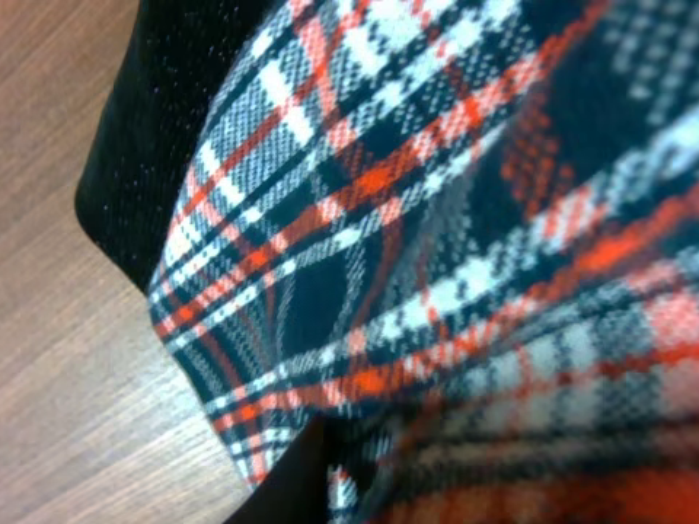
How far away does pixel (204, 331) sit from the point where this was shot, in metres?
About 0.142 m
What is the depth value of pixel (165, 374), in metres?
About 0.226 m
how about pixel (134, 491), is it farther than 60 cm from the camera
No
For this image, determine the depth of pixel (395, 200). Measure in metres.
About 0.078 m
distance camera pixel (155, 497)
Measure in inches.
About 9.1 in
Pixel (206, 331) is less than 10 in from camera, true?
Yes
